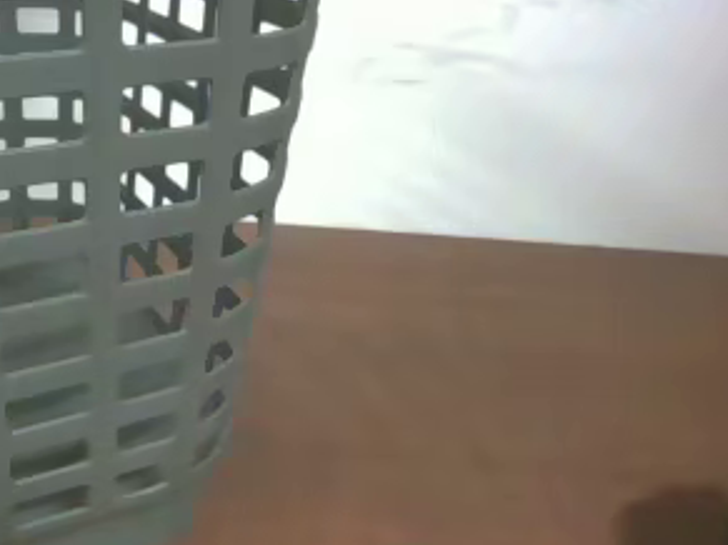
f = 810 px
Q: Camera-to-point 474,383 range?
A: ~18.1 inches
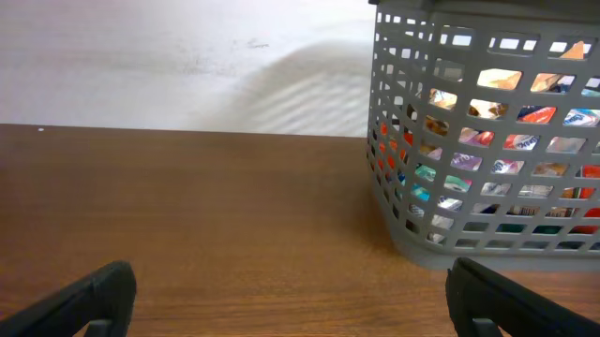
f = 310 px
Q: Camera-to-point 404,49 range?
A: ~11.5 inches
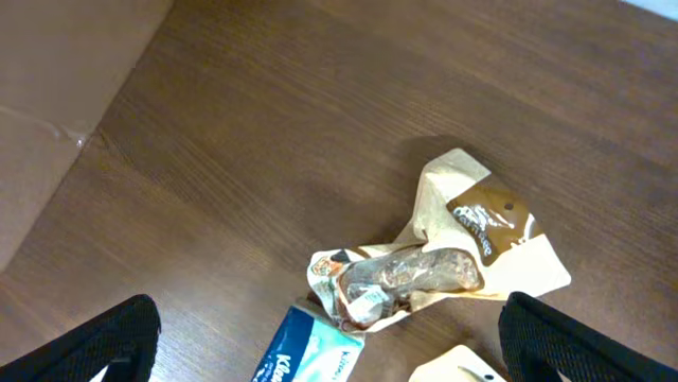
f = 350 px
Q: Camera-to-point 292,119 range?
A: ~15.5 inches
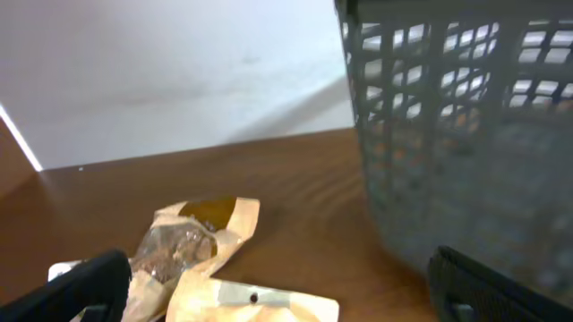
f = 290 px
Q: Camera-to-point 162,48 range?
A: ~21.5 inches
